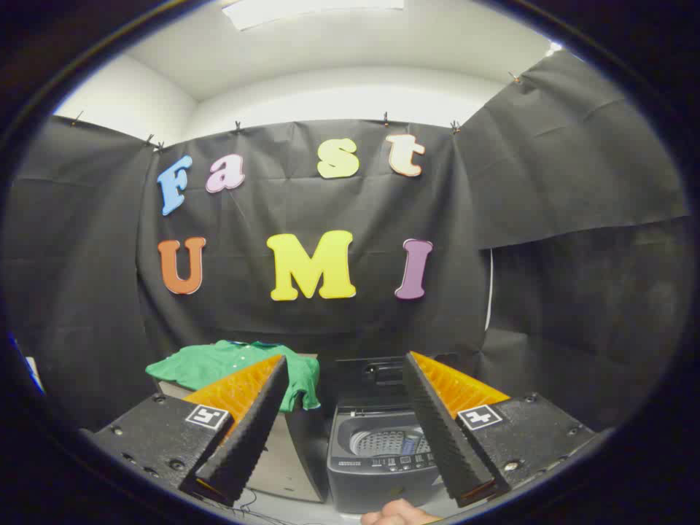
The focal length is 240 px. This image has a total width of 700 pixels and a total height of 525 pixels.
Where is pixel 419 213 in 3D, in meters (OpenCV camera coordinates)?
(0.312, -0.254, 1.003)

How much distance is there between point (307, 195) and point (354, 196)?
0.689 feet

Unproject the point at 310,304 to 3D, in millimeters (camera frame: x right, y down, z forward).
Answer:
(-171, 210, 1005)

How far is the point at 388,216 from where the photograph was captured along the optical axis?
1.005m

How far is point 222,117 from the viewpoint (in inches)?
39.50

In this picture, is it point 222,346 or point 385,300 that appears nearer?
point 222,346

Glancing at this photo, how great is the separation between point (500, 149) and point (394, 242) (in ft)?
2.191

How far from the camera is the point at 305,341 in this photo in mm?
1005

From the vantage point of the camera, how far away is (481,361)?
2.990 ft

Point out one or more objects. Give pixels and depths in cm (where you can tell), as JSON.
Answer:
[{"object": "cable", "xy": [246, 506]}, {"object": "green shirt", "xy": [221, 366], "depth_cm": 46.2}, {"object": "box-like stand", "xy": [286, 467]}, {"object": "small grey top-loading washing machine", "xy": [365, 467]}, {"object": "perforated drum", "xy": [384, 441]}]

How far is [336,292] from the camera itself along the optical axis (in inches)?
39.45

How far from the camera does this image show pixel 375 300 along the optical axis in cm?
101.0

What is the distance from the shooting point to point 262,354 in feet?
1.795

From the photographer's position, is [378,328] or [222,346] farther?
[378,328]

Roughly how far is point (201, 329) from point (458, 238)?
1.361 m

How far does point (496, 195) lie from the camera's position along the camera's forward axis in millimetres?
785

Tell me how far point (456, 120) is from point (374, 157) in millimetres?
618
